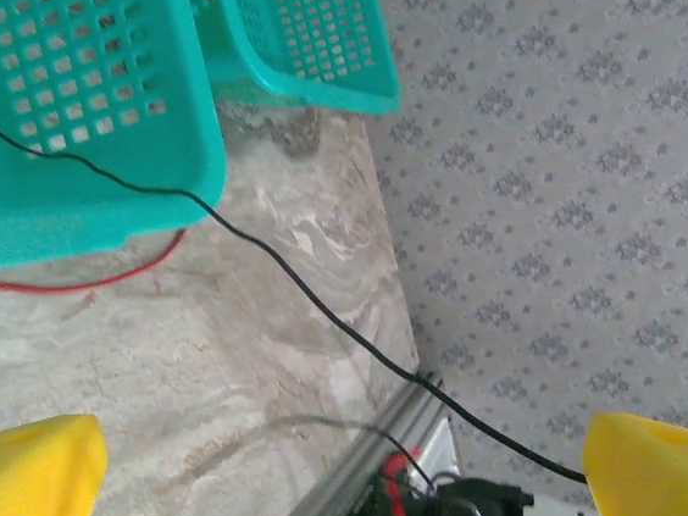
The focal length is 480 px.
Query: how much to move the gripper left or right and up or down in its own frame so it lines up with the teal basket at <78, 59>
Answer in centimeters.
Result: Left: 11.7 centimetres and up: 6.2 centimetres.
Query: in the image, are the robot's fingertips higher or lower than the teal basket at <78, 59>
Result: Lower.
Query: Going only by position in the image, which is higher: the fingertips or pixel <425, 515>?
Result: The fingertips.
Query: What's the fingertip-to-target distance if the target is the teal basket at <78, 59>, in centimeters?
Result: Approximately 20.6 centimetres.
